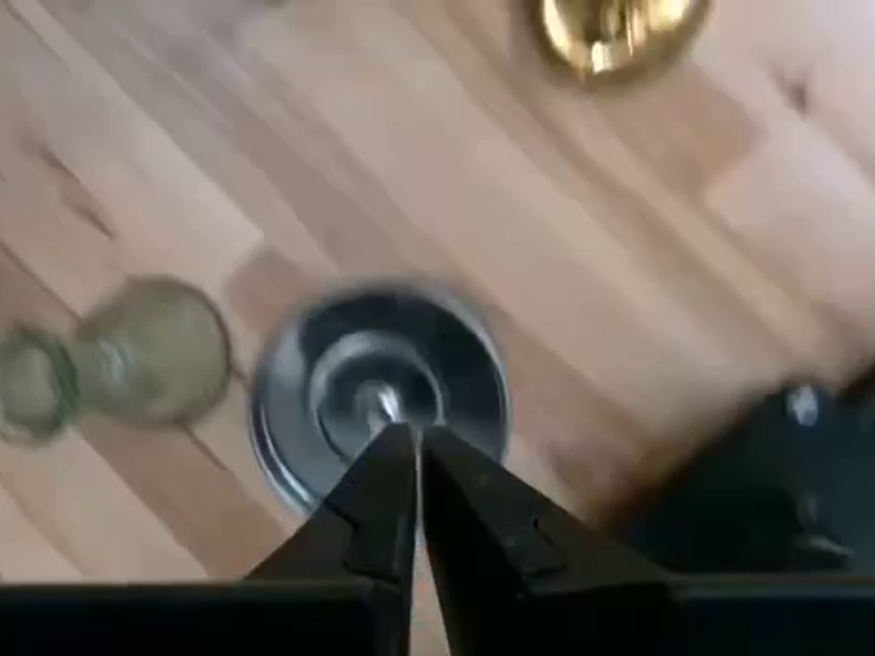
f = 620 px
Prompt: How far do I shift left or right to line up with the brass candlestick at (614, 38)? Answer in a sentence.
Response: The lateral shift required before the jaws line up with the brass candlestick at (614, 38) is 3.2 inches to the right.

